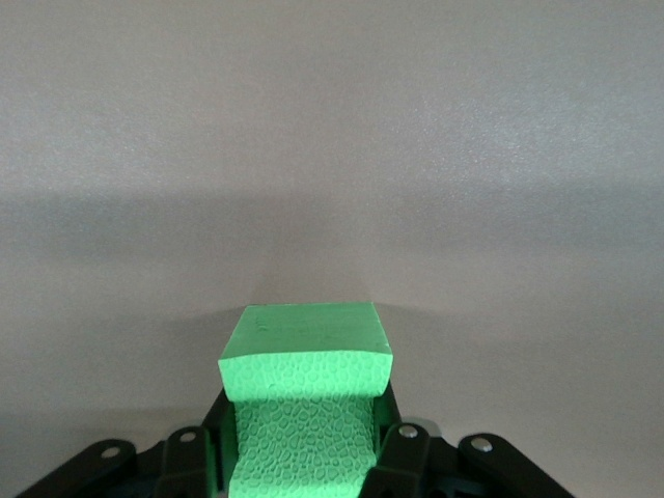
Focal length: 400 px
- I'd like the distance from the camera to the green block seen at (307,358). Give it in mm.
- I'd estimate 132 mm.
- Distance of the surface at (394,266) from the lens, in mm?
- The surface at (394,266) sits about 189 mm away.
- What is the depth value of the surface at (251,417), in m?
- It's 0.136 m away.
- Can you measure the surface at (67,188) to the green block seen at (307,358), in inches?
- ~5.5 in
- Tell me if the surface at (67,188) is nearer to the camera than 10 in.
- Yes.
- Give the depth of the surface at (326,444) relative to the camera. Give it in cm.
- The surface at (326,444) sits about 13.6 cm away.
